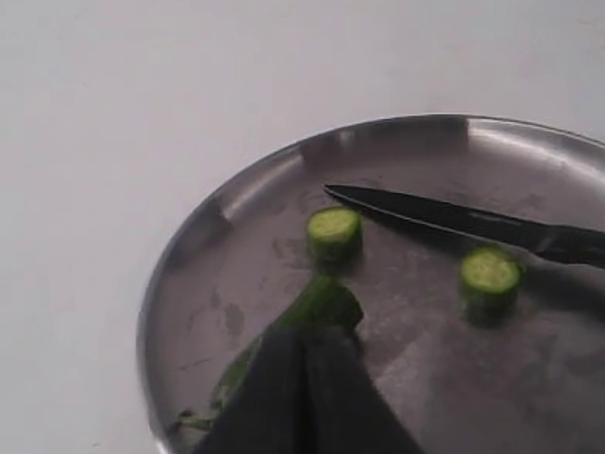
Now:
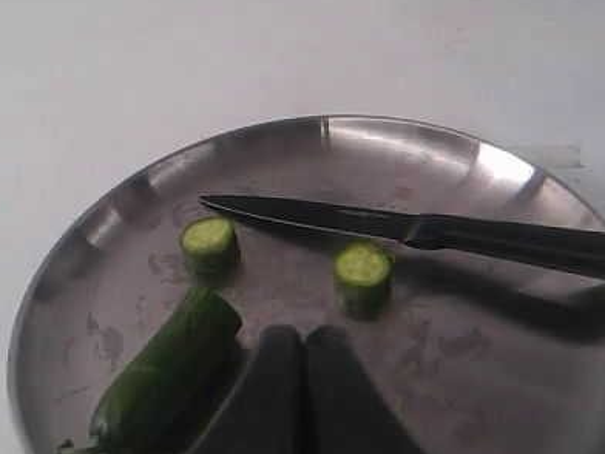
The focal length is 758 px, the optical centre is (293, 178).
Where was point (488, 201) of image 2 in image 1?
out of view
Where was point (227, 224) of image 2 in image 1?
[353, 216]
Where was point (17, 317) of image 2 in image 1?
[149, 282]
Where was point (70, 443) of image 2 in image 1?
[190, 413]
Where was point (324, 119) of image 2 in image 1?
[464, 119]
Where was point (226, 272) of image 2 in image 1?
[346, 263]
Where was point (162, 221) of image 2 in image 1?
[288, 206]
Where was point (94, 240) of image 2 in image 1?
[228, 215]
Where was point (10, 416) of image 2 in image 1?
[137, 375]
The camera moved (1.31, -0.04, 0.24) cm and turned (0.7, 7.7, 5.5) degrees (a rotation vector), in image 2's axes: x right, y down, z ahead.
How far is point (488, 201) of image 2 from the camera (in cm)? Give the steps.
Match in image 1: out of view, so can't triangulate
Depth by eye ≈ 37.4 cm
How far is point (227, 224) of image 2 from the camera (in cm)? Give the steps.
Match in image 1: (353, 216)
Lens distortion: small
With the camera's turn undone = (353, 216) rotated by (-0.7, -7.7, -5.5) degrees = (255, 224)
Parallax in x = 255 − 227 = 28 px
Pixels from centre = 255 − 293 = -38 px
Depth = (focal length × move right − pixels from centre × move ahead) ÷ parallax = (758 × 1.31 − (-38) × 0.24) ÷ 28 = (992.98 − (-9.12)) ÷ 28 = 1002.1 ÷ 28 = 35.8 cm
